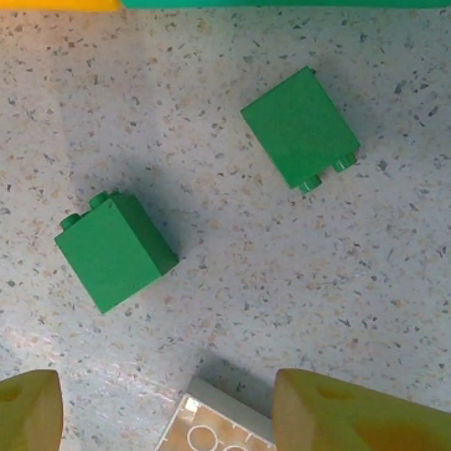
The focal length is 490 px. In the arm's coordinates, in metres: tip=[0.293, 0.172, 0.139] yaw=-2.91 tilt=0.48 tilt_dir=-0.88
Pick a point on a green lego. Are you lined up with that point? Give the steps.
Green lego: pixel (114, 250)
Spot straight below the gripper: (229, 281)
Gap right in the image: about -0.043 m
Gap up in the image: about 0.016 m
Image right, in the arm's axes = (cos(yaw), sin(yaw)) = (cos(-2.91), sin(-2.91)) = (-0.973, -0.230)
Image up, in the arm's axes = (-sin(yaw), cos(yaw)) = (0.230, -0.973)
Move = gap right * image right + gap up * image up = -0.043 * (-0.973, -0.230) + 0.016 * (0.230, -0.973) = (0.046, -0.006) m
Target = tip + move = (0.293, 0.172) + (0.046, -0.006) = (0.339, 0.166) m
Length of the move = sqrt(0.046^2 + (-0.006)^2) = 0.046 m
Lined up (within 0.02 m)? 0.046 >= 0.02, so no
